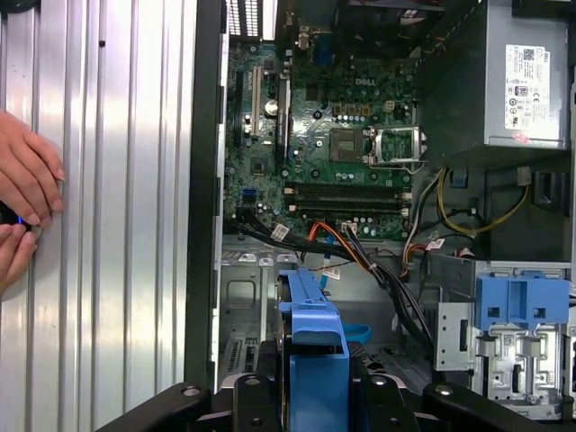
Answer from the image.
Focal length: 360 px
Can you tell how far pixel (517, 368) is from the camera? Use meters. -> roughly 0.322 m
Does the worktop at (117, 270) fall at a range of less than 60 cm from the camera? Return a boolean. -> true
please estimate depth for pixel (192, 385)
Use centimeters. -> roughly 11.0 cm
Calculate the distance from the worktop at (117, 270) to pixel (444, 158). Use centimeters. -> roughly 42.0 cm
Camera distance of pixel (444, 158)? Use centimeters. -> roughly 39.9 cm
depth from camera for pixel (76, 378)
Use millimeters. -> roughly 451 mm
